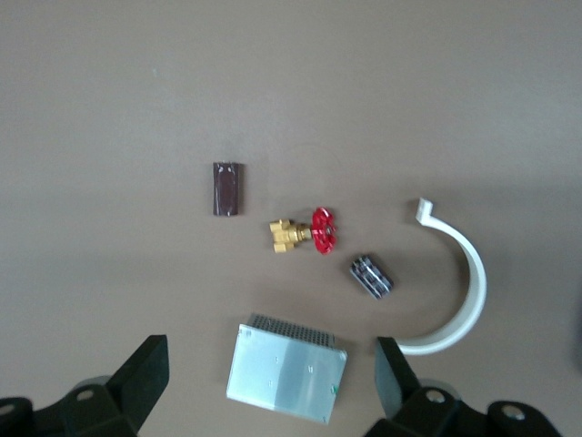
Operator: the small dark component at (365, 270) how wide
In cm, please. Tell me briefly.
Robot: Approximately 2.6 cm.
Operator: The small dark component at (365, 270): how long in cm? Tell me briefly.
Robot: Best guess, 5.1 cm.
Operator: What's the actual width across the grey metal box at (287, 366) in cm? Tell me briefly.
Robot: 12.9 cm wide.
